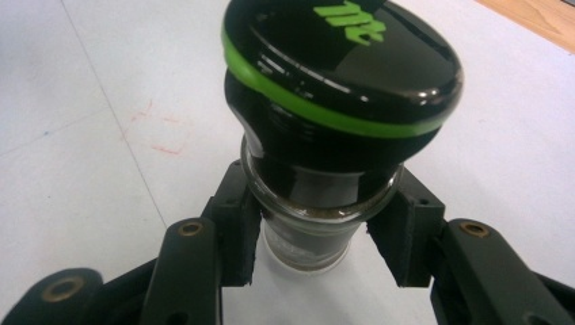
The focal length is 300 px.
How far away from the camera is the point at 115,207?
0.538 ft

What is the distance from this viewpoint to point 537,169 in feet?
0.549

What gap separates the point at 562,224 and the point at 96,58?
0.319m

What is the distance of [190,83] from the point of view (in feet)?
0.691

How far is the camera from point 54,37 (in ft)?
0.791

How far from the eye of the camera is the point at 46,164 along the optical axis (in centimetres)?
17.9

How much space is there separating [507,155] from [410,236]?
0.475ft

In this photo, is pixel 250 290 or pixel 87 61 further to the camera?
pixel 87 61

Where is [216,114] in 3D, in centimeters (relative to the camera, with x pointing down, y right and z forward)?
(-3.2, -4.7, 19.6)

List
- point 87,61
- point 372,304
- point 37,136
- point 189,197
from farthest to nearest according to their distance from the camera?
1. point 87,61
2. point 37,136
3. point 189,197
4. point 372,304

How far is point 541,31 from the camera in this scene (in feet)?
0.843

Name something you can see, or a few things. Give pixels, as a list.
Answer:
- small glass jar (339,81)

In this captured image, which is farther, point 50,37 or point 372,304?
point 50,37

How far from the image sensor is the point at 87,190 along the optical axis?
170 mm

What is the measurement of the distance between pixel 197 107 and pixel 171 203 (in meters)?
0.069

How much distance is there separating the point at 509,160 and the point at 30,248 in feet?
0.883

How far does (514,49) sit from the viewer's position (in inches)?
8.54

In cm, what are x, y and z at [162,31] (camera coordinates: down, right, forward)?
(-10.7, -10.3, 24.1)
